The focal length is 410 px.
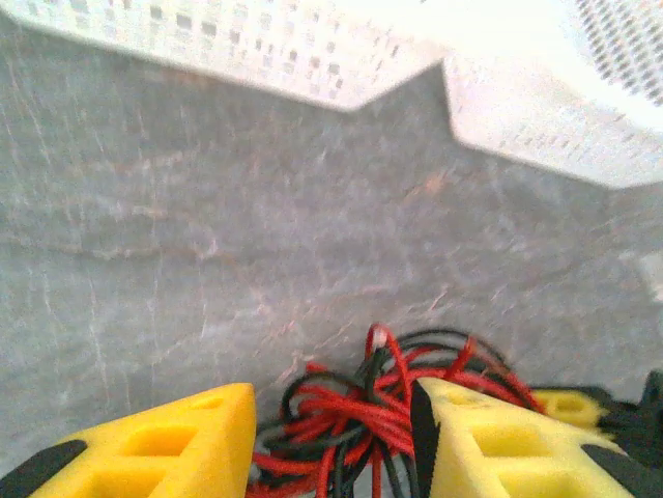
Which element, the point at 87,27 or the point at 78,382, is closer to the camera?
the point at 78,382

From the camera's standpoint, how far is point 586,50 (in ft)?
1.353

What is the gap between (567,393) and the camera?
17.6 cm

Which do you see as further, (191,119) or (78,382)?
(191,119)

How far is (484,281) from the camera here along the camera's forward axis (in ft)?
0.878

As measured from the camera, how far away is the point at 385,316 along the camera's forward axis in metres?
0.227

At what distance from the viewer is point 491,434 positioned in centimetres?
7.1

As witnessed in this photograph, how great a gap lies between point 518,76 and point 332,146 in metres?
0.110

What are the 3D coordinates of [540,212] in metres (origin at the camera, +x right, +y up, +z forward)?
(0.167, 0.030, 0.317)

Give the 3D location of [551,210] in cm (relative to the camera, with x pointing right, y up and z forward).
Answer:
(18.0, 3.2, 32.4)

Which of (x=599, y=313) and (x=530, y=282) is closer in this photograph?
(x=530, y=282)

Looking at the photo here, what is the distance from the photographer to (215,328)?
18.8 cm

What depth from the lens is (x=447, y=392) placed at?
0.083m

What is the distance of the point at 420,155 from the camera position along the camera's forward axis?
0.281 metres

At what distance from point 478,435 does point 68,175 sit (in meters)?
0.193

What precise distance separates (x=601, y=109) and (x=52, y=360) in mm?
280

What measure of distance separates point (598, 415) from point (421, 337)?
91 millimetres

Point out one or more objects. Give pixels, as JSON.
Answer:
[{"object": "cables", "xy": [363, 410]}]
